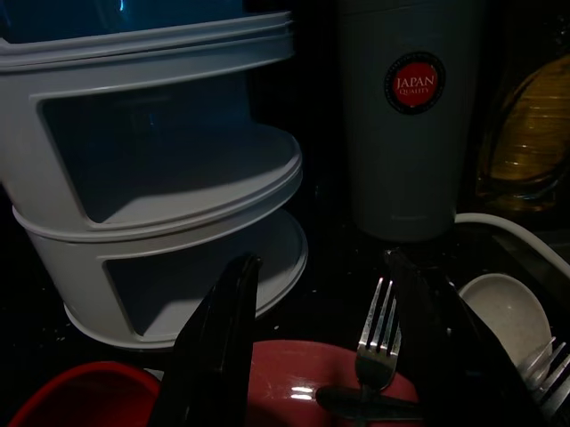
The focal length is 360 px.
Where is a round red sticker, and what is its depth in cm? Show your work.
Location: (414, 82)
Opposite edges: (415, 52), (415, 113)
Span in the image = 113 - 52 = 61 px
Actual span ≈ 4.5 cm
Depth = focal length × actual span / span in the image = 360 × 4.5 / 61 = 26.6 cm
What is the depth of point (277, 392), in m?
0.226
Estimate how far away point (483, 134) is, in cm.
39.2
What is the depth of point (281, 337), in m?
0.275
